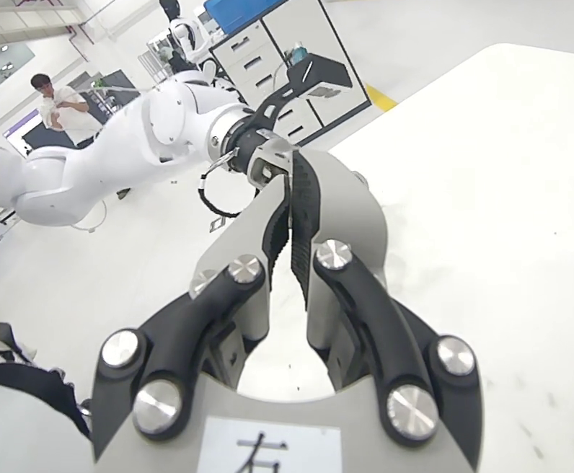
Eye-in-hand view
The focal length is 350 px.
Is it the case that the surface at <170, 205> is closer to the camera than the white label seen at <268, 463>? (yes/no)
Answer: No
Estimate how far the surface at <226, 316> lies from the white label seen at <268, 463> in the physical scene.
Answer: 3.0cm
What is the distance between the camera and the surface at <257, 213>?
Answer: 10.8cm
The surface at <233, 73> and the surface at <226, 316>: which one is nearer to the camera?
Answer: The surface at <226, 316>
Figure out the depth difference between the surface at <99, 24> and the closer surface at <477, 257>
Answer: 519.7cm
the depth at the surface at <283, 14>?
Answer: 177.0cm
